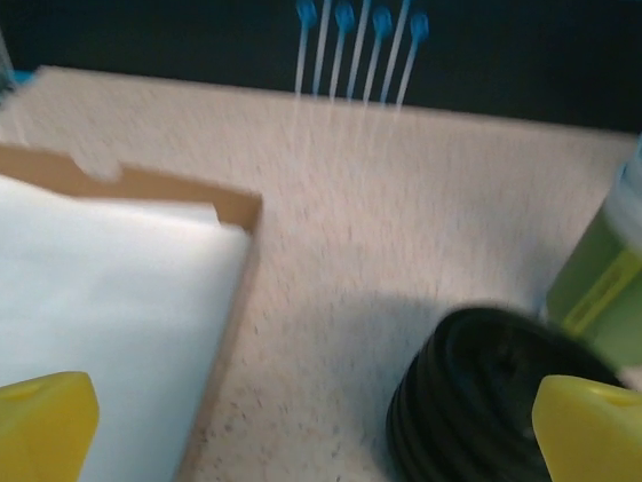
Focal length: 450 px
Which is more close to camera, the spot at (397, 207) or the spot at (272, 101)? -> the spot at (397, 207)
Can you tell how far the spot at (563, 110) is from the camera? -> 493 millimeters
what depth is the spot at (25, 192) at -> 272 millimeters
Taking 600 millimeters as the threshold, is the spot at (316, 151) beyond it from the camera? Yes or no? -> no
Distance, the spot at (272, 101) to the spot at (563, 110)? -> 319 millimeters
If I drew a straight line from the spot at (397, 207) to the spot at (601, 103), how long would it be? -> 304 millimeters
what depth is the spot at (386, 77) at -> 465 millimeters
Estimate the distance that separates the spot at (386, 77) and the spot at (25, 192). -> 349 millimeters
